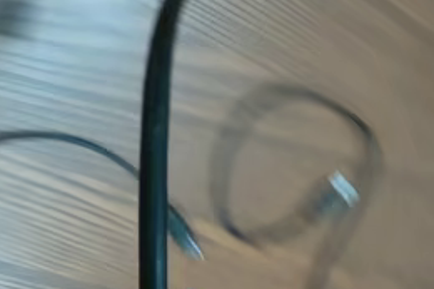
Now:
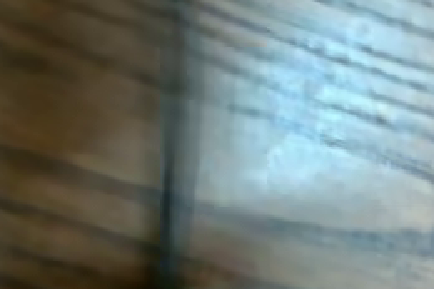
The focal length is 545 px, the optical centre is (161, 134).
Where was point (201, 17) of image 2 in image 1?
out of view
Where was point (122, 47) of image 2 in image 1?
out of view
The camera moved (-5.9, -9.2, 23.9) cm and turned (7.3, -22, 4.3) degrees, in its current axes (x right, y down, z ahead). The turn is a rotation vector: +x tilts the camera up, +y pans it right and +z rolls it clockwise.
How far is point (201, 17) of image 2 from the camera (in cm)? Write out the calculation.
Match in image 1: out of view, so can't triangulate
Depth by eye ≈ 9.2 cm
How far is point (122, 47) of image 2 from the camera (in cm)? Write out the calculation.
Match in image 1: out of view, so can't triangulate
Depth by eye ≈ 9.3 cm
